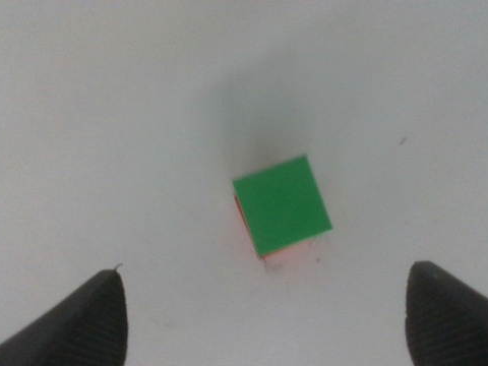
how far to the green cube from the fingertips
[mm]
=> About 163 millimeters from the green cube.
